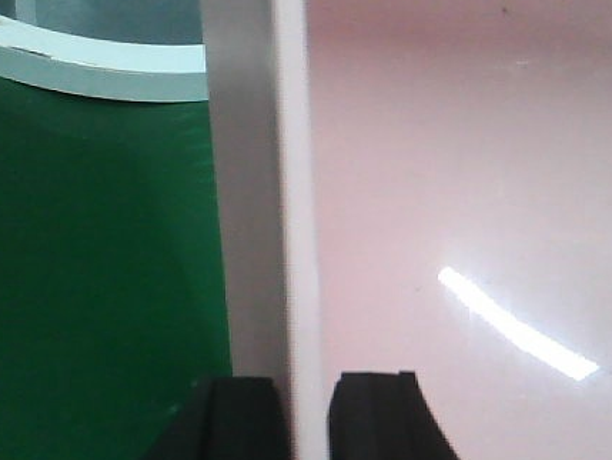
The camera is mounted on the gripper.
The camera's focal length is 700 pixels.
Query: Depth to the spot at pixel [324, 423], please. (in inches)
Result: About 3.9 inches
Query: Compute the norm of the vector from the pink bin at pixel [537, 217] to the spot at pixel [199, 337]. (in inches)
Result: About 11.1 inches
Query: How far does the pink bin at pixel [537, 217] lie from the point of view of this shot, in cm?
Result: About 22.5 centimetres
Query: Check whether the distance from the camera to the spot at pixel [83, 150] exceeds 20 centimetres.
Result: Yep
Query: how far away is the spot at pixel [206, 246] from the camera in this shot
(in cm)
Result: About 50.8 centimetres
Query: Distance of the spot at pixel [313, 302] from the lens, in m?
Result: About 0.110 metres
